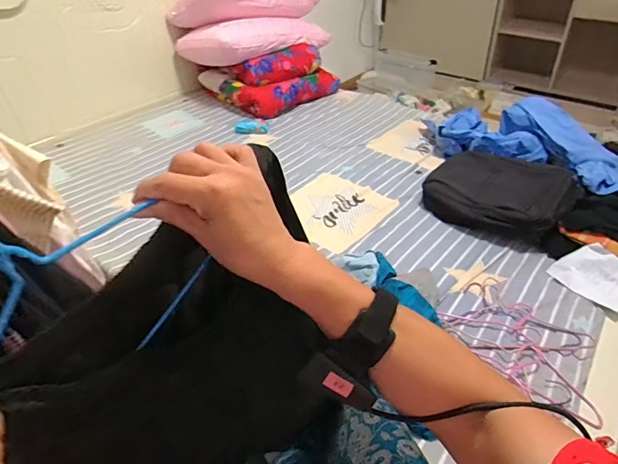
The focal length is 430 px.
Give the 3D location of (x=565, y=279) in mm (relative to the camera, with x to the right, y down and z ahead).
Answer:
(682, 127, 1069)

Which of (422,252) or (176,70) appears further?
(176,70)

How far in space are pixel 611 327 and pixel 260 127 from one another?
4.806 ft

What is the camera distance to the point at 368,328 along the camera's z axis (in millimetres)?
330

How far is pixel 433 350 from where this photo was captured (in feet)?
1.121

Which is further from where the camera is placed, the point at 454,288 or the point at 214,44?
the point at 214,44

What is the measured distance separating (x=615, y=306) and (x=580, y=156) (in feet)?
1.745

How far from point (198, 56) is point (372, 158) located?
0.939 m

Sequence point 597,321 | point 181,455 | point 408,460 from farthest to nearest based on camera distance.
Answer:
point 597,321, point 181,455, point 408,460

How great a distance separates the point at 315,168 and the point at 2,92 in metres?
1.168

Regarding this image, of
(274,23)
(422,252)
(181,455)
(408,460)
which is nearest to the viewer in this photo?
(408,460)

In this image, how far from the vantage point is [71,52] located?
180.6 centimetres

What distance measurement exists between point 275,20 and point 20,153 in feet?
4.941

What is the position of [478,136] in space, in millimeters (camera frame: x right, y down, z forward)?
(616, -346, 1493)

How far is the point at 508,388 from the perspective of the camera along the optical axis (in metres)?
0.340

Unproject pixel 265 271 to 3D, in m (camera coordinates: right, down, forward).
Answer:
(-0.034, 0.031, 0.338)

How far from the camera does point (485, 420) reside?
0.323 metres

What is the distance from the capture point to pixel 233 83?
1995 millimetres

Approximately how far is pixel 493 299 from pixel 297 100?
1350 millimetres

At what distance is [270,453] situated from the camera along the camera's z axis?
2.623 feet

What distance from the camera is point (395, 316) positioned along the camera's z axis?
352 millimetres

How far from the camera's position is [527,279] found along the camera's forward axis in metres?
1.161

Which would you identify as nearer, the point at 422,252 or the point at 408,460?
the point at 408,460
